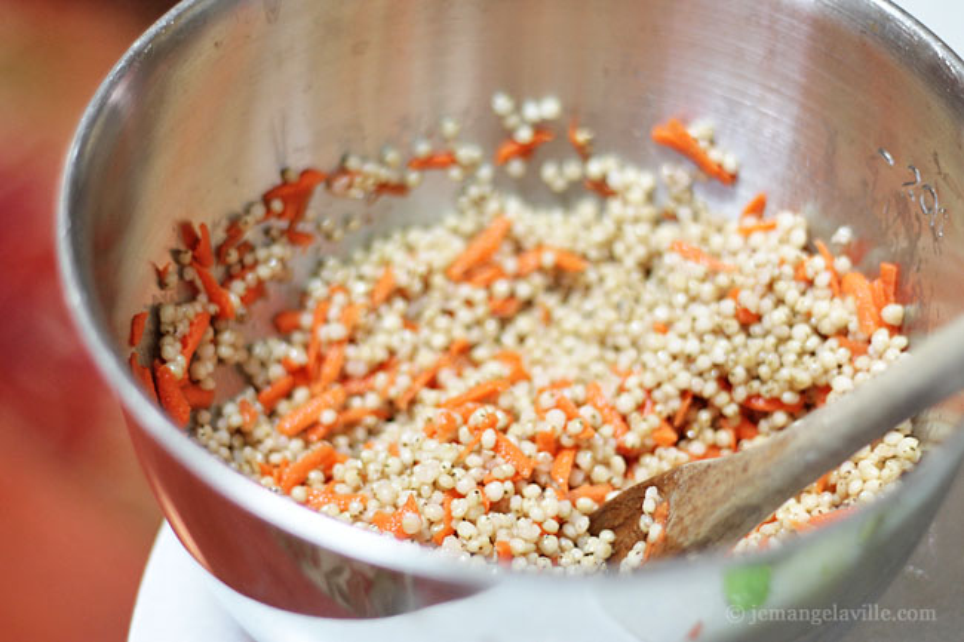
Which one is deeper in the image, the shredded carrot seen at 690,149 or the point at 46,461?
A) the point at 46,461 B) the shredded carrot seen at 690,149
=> A
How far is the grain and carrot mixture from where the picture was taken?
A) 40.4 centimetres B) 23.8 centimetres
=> A
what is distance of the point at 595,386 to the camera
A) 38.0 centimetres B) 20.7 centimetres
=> A
